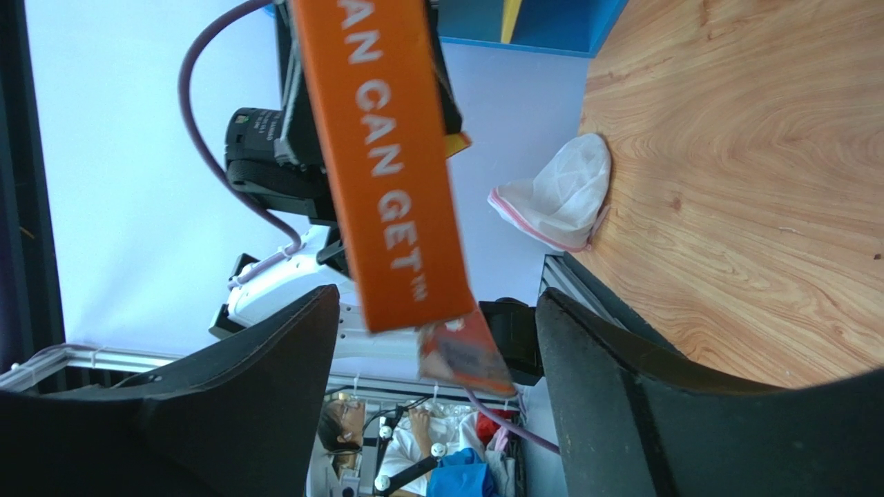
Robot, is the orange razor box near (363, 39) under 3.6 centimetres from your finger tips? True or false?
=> false
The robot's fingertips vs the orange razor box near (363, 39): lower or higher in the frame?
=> lower
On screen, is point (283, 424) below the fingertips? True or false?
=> true
